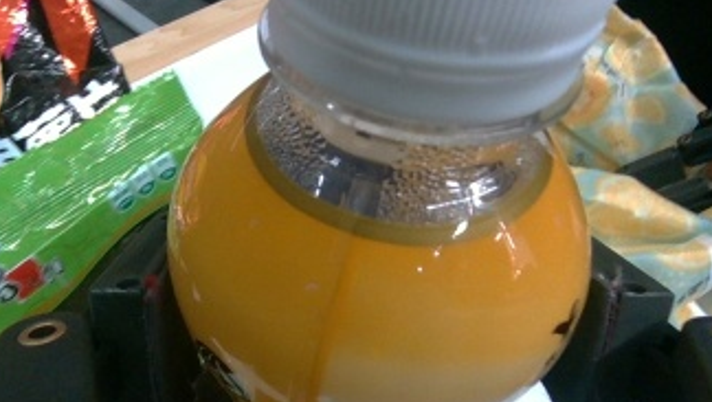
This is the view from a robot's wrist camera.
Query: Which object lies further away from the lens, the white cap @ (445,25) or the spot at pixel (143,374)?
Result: spot at pixel (143,374)
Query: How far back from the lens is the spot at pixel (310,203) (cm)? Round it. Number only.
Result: 6
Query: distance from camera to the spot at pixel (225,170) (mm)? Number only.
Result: 67
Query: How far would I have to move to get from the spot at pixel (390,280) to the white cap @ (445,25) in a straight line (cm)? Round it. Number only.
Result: 3
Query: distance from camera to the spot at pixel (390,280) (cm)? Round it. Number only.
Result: 6
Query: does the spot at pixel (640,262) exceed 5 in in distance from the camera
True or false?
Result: True
